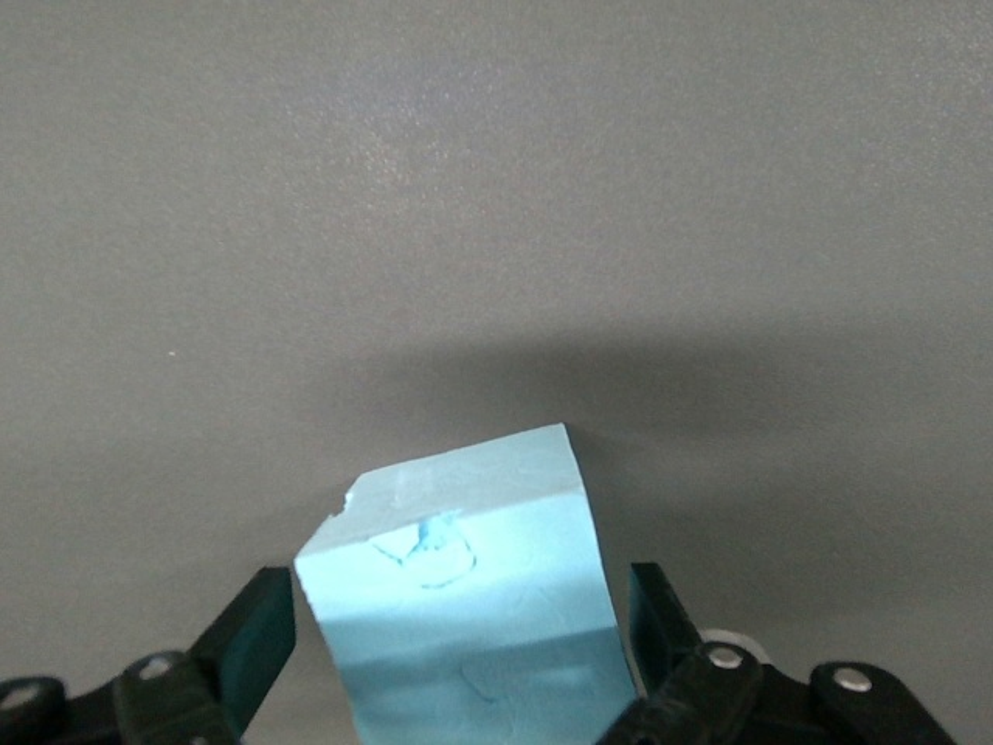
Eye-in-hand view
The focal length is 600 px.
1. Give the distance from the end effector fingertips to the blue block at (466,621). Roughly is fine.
Looks like 2 in.
